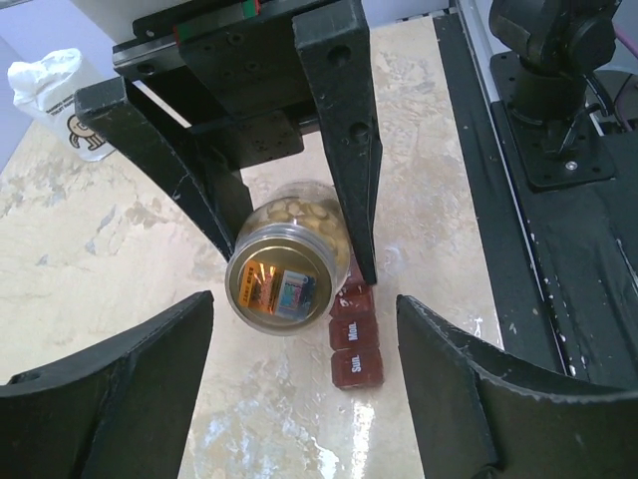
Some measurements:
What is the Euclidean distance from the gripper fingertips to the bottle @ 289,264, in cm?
2.2 cm
